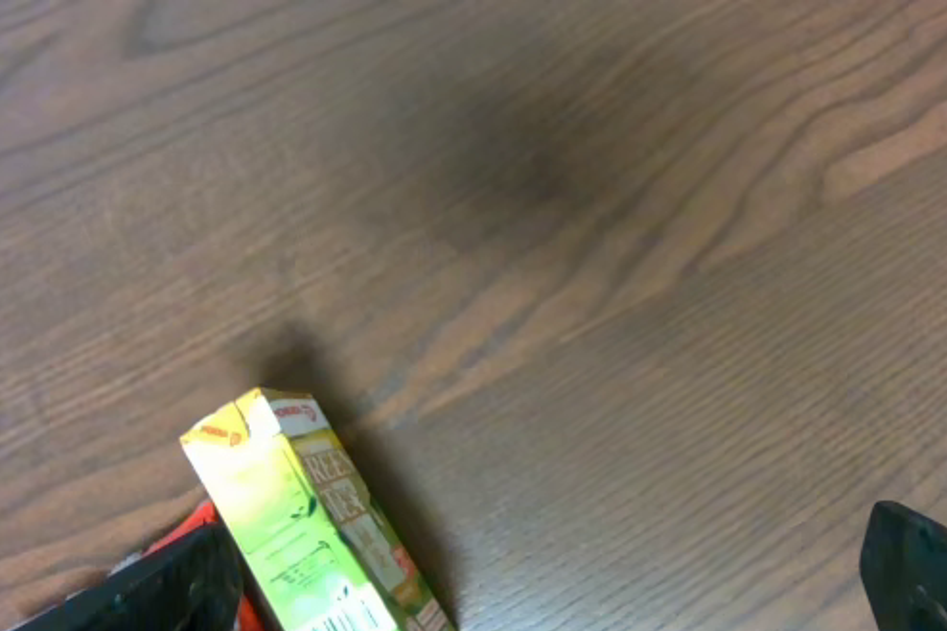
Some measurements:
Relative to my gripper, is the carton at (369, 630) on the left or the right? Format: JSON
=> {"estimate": "left"}
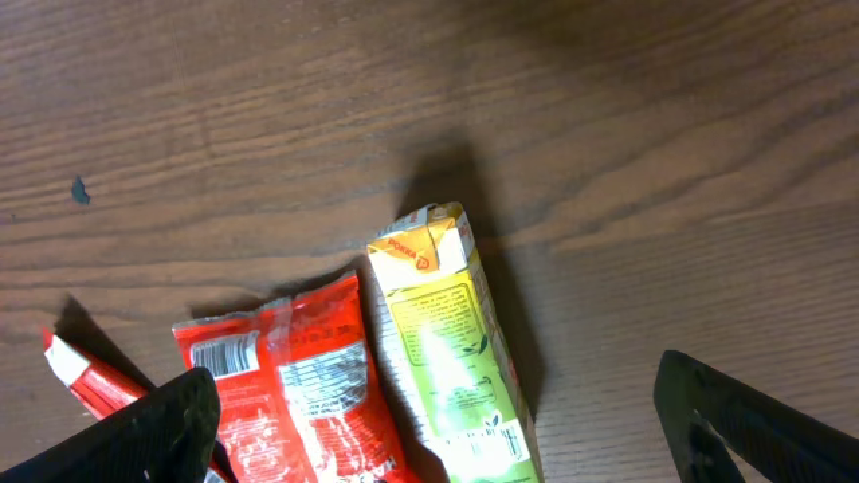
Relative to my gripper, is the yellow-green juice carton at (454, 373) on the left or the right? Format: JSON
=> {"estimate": "right"}
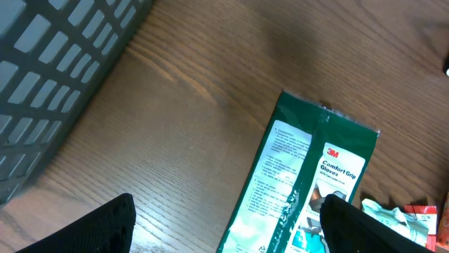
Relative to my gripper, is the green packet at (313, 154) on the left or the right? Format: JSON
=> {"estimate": "right"}
